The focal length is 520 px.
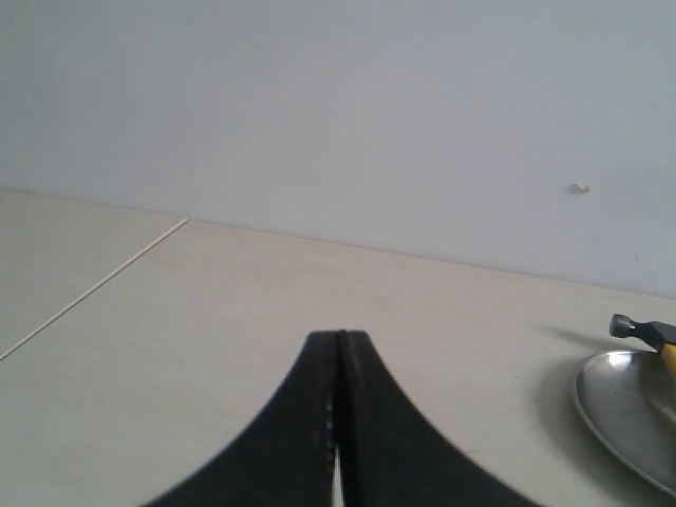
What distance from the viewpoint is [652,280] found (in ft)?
2.100

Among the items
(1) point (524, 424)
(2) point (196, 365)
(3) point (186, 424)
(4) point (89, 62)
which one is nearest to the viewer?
(3) point (186, 424)

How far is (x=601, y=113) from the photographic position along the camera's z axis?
0.574 meters

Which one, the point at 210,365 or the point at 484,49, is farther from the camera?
the point at 484,49

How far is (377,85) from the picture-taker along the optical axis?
61.1 centimetres

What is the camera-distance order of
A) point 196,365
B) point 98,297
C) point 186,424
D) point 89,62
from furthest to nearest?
1. point 89,62
2. point 98,297
3. point 196,365
4. point 186,424

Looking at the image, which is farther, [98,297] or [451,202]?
[451,202]

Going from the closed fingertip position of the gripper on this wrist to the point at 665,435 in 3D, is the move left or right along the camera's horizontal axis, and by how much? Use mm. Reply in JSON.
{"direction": "right", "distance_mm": 260}

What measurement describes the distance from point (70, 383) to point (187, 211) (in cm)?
36.0

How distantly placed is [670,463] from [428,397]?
0.181 metres

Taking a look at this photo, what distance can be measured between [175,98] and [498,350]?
0.493 m

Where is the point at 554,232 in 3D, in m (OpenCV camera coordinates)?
(0.267, 0.004, 0.642)

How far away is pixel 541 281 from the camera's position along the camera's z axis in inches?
26.01

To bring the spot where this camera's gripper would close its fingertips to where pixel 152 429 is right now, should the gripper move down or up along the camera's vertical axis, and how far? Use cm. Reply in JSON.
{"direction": "down", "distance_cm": 11.3}

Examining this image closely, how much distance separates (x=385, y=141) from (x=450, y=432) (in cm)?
35.6

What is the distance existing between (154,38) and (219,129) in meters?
0.131

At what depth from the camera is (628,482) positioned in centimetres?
37.4

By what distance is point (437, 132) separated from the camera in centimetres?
62.0

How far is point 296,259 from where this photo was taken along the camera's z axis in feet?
2.164

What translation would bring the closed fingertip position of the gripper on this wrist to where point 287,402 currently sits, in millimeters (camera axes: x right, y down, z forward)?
(-10, -4, -35)

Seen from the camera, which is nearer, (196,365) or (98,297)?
(196,365)

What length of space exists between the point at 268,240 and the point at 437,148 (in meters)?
0.254

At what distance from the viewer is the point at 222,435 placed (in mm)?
382

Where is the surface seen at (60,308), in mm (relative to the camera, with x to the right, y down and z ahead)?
(-270, 78, 514)

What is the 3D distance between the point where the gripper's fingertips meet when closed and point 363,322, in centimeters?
42.3

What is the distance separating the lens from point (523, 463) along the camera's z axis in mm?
383

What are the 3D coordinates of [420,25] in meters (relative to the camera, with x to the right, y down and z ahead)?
(0.093, -0.223, 0.573)
